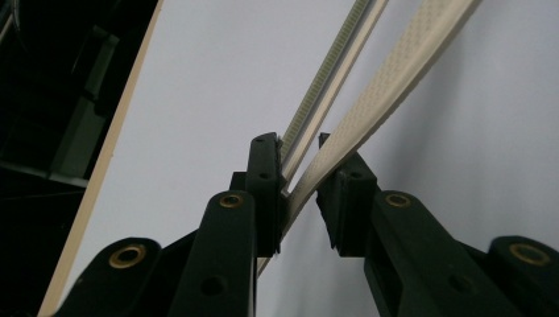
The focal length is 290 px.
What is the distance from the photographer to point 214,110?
0.791 feet

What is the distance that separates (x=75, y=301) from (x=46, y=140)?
5.733ft

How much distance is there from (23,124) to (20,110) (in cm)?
6.9

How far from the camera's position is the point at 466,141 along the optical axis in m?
0.12

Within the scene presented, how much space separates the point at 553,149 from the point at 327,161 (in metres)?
0.09

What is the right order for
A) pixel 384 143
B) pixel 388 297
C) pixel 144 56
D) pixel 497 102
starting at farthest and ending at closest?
pixel 144 56
pixel 384 143
pixel 497 102
pixel 388 297

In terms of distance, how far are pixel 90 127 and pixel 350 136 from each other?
5.417ft

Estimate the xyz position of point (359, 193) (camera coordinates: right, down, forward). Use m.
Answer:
(0.022, 0.009, 0.078)

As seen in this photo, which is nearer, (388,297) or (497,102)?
(388,297)

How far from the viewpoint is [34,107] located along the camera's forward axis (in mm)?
1370

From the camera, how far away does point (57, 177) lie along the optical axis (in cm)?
132.9

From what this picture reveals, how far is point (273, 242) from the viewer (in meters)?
0.09

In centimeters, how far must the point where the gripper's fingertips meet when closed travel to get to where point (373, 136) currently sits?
5.5

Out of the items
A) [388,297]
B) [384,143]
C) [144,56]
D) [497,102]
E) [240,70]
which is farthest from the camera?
[144,56]

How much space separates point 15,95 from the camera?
1323 mm

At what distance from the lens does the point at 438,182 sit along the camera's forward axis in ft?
0.40

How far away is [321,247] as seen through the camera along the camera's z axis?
5.71 inches

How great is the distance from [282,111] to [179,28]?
0.23 meters

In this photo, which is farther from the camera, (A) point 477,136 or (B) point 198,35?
(B) point 198,35

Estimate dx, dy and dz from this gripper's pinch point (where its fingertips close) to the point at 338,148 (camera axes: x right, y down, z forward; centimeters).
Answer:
(0.7, -1.0, -3.2)

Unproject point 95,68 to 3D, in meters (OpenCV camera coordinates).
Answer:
(-0.949, -0.467, 1.463)

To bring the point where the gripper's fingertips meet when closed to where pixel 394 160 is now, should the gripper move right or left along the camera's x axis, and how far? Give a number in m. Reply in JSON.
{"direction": "right", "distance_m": 0.045}

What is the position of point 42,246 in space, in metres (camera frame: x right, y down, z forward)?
(-1.219, 0.450, 1.461)

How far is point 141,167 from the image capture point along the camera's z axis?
28.4 cm

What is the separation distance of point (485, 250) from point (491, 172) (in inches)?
1.19

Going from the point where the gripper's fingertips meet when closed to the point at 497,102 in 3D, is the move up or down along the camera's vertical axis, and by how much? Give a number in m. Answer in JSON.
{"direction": "up", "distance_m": 0.031}

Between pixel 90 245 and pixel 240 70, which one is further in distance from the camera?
pixel 90 245
